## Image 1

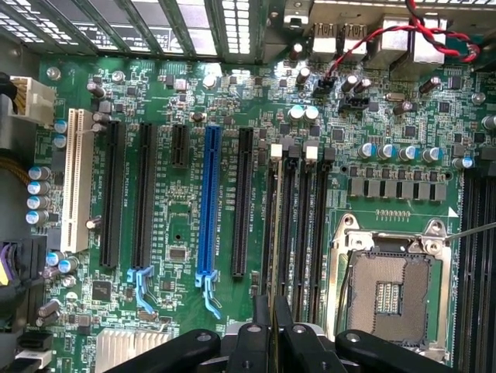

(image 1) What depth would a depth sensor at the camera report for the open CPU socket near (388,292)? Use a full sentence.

In camera coordinates, the open CPU socket near (388,292) has a depth of 0.193 meters.

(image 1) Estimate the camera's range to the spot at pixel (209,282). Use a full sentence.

The distance between the lens and the spot at pixel (209,282) is 0.182 meters.

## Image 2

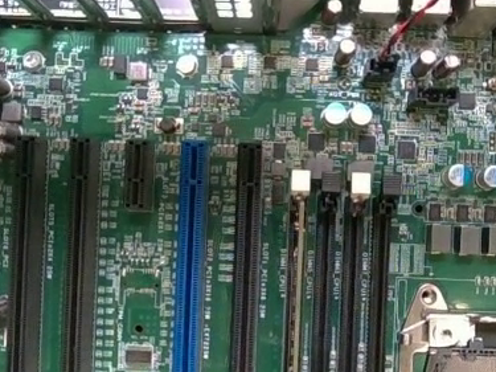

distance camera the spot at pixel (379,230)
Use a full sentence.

Seen from the camera, the spot at pixel (379,230) lies at a depth of 0.188 meters.

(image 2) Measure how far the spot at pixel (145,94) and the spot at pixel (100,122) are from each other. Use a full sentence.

Measured point to point, the spot at pixel (145,94) and the spot at pixel (100,122) are 0.021 meters apart.

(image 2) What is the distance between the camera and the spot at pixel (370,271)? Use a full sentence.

From the lens, the spot at pixel (370,271) is about 0.189 meters away.

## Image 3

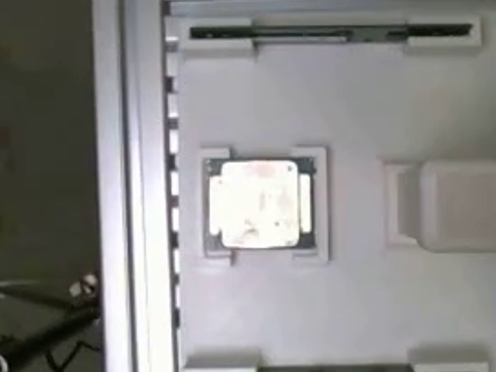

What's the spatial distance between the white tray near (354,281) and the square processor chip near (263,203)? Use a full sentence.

The 3D distance between the white tray near (354,281) and the square processor chip near (263,203) comes to 0.061 meters.

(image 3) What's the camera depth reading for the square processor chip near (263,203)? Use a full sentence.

The square processor chip near (263,203) has a depth from the camera of 0.349 meters.

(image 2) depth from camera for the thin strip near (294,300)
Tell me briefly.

The thin strip near (294,300) sits 0.191 meters from the camera.

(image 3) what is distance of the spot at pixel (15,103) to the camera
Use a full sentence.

The image puts the spot at pixel (15,103) at a depth of 1.278 meters.

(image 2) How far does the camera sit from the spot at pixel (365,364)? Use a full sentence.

In camera coordinates, the spot at pixel (365,364) has a depth of 0.188 meters.

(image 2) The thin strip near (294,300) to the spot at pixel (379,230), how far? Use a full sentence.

The direct distance between the thin strip near (294,300) and the spot at pixel (379,230) works out to 0.040 meters.

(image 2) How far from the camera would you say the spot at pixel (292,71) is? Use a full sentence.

Seen from the camera, the spot at pixel (292,71) lies at a depth of 0.200 meters.

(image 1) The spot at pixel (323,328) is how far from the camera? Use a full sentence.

The spot at pixel (323,328) has a depth from the camera of 0.193 meters.

